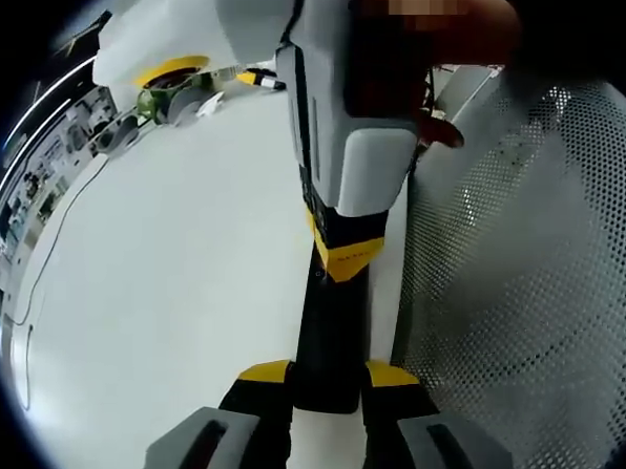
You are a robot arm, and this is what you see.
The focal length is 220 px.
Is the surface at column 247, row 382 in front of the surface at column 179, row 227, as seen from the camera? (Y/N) Y
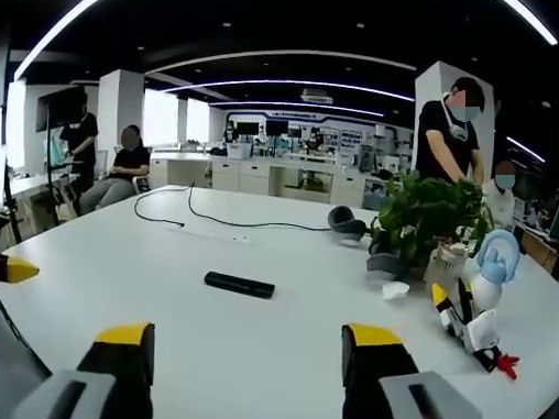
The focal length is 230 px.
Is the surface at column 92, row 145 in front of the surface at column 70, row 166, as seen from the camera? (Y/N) N
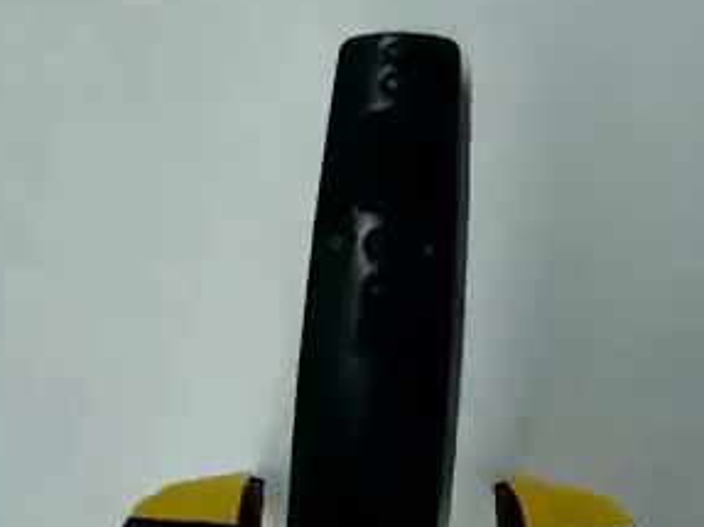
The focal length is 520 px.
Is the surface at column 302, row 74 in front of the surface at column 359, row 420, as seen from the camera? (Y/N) N
